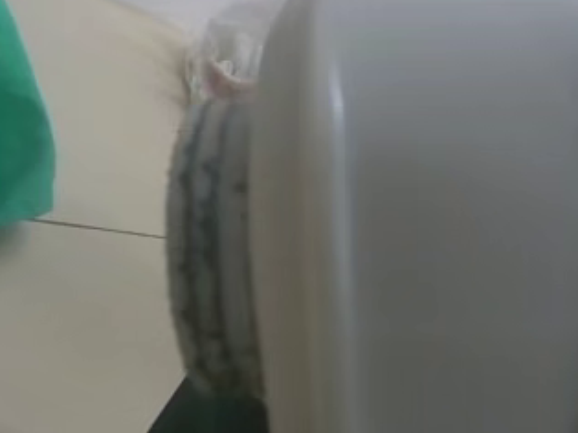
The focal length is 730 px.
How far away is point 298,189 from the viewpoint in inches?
2.04

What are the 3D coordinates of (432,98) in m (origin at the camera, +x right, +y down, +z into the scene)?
(0.010, -0.009, 0.052)

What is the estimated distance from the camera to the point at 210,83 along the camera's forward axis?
0.61 metres

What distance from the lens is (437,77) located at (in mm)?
53

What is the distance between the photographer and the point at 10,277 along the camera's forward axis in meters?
0.29

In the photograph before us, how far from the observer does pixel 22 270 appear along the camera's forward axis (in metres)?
0.30

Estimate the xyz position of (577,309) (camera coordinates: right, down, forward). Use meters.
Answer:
(0.021, 0.007, 0.051)

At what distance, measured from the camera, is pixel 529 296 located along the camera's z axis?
51 mm

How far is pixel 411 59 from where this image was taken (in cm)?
5.4

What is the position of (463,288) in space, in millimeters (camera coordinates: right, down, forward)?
(12, 5, 51)

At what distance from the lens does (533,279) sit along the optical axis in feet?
0.17

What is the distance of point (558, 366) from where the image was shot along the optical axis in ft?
0.17
